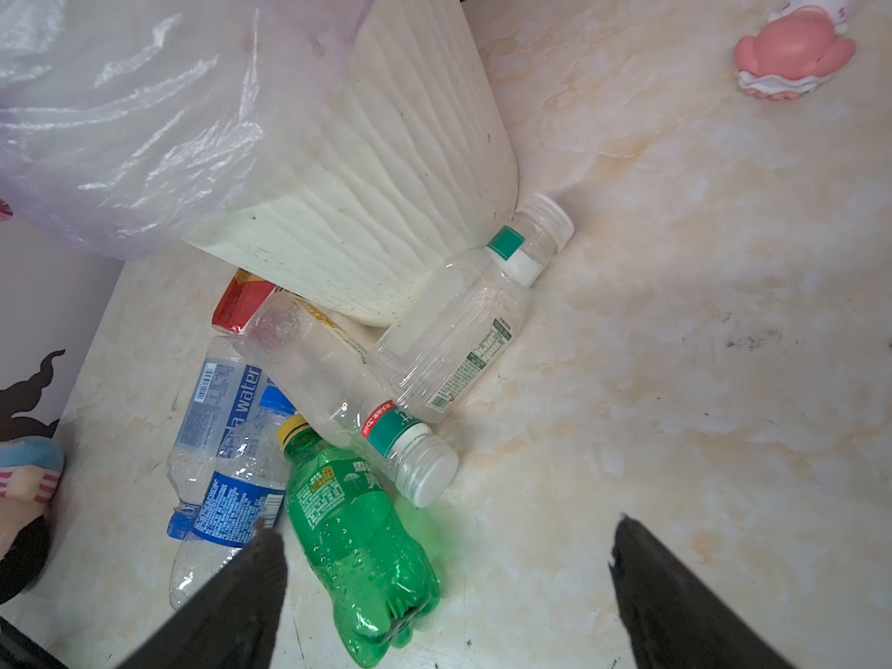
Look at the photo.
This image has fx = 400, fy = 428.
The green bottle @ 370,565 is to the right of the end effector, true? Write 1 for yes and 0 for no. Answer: 0
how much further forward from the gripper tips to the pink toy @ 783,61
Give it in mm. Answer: 230 mm in the pointing direction.
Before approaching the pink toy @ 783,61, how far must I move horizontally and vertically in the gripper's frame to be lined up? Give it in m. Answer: To line the gripper up with the pink toy @ 783,61 in its own frame, it should move 0.21 m right and 0.11 m up.
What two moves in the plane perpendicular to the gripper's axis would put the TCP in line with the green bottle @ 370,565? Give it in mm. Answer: Move the gripper 48 mm left and 139 mm down.
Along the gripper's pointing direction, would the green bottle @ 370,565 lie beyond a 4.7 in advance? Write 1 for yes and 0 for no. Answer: 0
